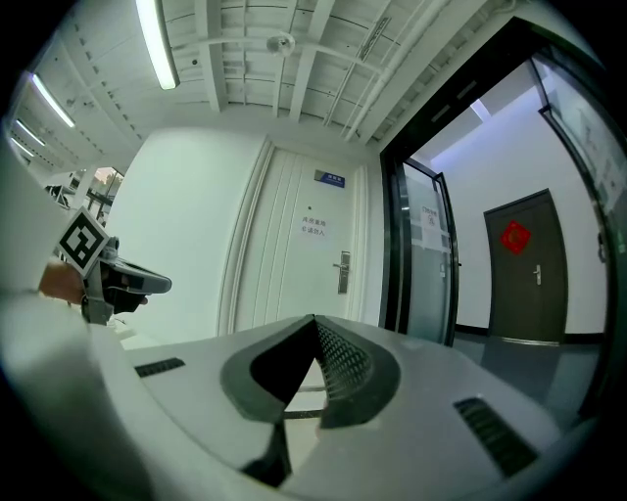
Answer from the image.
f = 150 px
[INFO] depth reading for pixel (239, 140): 111.9 centimeters
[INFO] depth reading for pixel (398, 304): 102.7 centimeters
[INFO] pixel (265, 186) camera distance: 113.8 centimeters
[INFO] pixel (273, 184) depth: 116.1 centimeters
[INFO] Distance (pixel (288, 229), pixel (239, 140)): 99.8 centimeters
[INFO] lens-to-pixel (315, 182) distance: 126.1 centimeters
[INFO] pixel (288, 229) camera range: 112.1 centimeters
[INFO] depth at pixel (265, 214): 109.8 centimeters
